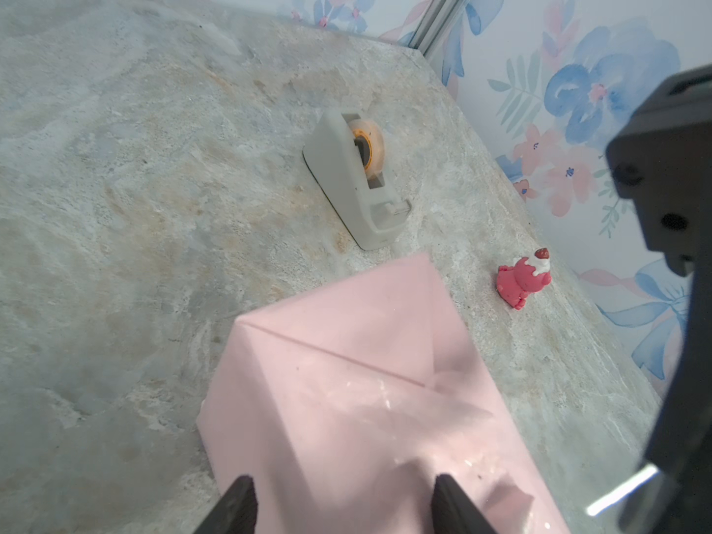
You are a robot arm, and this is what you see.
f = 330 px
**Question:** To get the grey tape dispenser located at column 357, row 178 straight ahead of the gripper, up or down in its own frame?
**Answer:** Up

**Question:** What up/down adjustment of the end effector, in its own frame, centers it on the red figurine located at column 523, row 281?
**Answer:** Down 5.8 centimeters

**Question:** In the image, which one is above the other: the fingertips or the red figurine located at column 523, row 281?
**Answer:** The red figurine located at column 523, row 281

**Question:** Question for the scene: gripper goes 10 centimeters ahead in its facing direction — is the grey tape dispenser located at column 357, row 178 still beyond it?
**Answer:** Yes

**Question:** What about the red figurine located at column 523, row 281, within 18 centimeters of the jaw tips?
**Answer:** No

